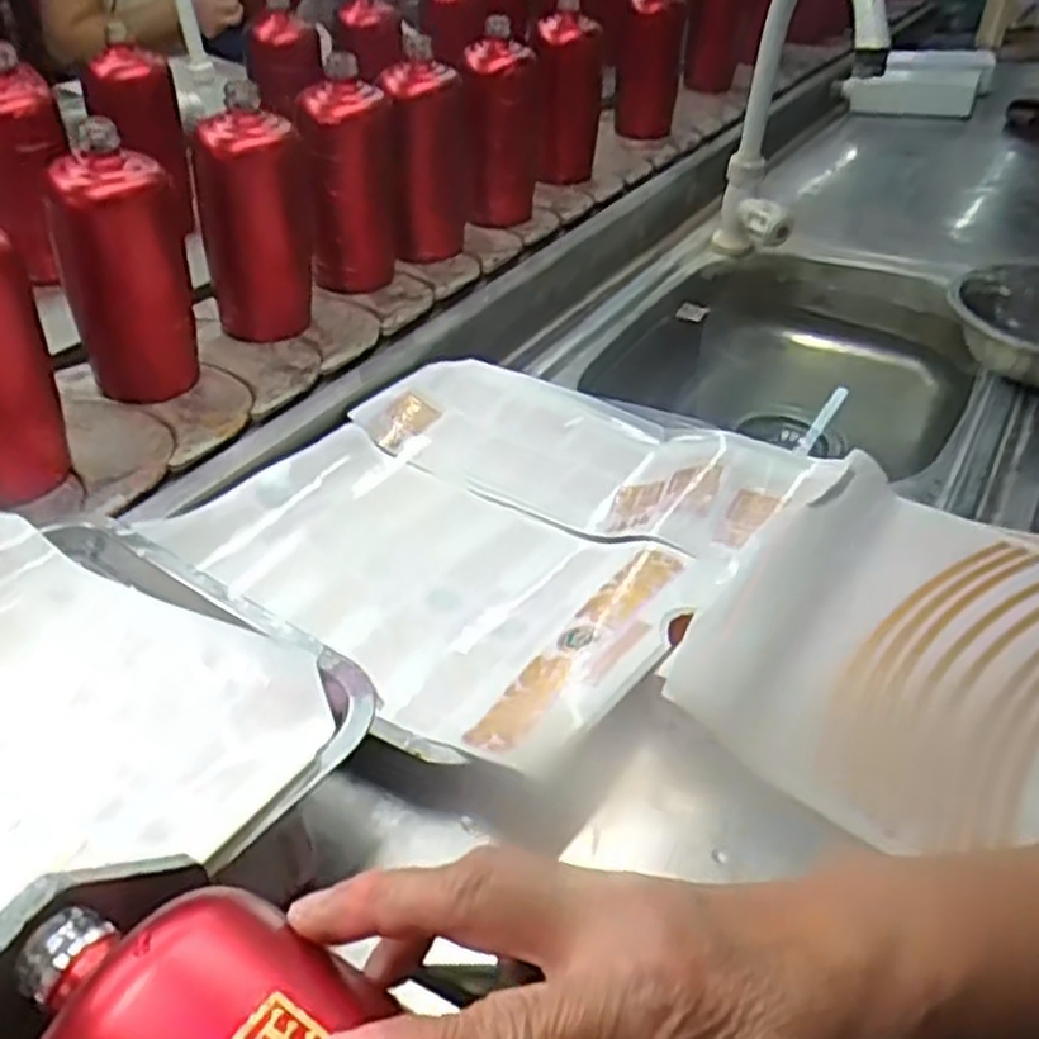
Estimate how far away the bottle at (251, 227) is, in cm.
76.6
